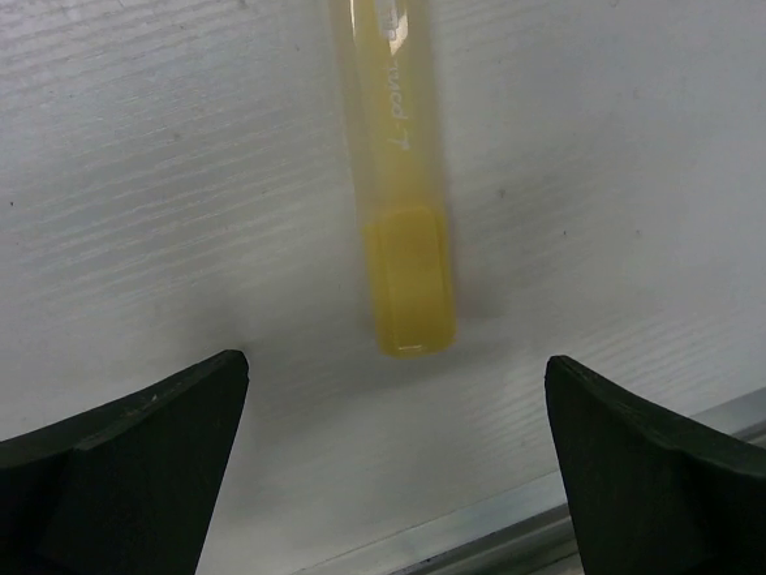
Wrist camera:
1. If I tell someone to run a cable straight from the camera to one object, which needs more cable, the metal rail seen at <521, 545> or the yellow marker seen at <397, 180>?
the metal rail
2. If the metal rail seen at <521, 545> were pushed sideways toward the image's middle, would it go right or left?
left
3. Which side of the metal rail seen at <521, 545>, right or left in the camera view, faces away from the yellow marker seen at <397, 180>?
right
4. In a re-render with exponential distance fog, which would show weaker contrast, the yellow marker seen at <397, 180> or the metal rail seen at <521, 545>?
the metal rail
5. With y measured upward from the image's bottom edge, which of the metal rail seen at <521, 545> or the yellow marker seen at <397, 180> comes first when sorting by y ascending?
the metal rail
